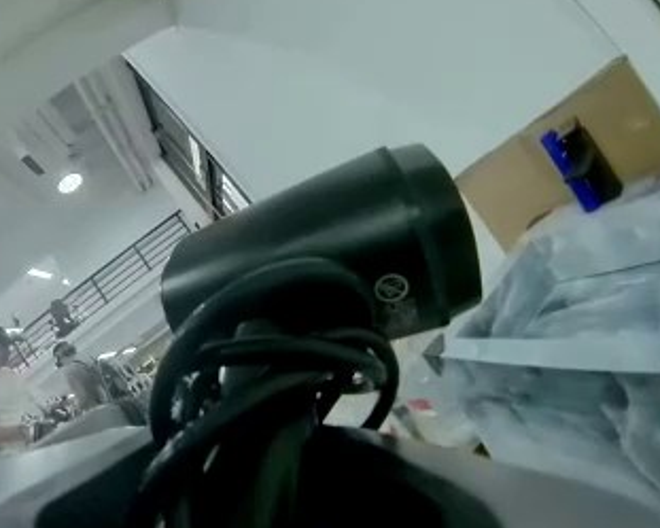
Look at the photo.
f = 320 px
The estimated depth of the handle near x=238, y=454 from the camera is eight centimetres.
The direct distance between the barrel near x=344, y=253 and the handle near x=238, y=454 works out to seven centimetres.
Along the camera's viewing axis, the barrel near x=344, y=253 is eleven centimetres out.
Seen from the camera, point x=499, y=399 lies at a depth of fifty-one centimetres.
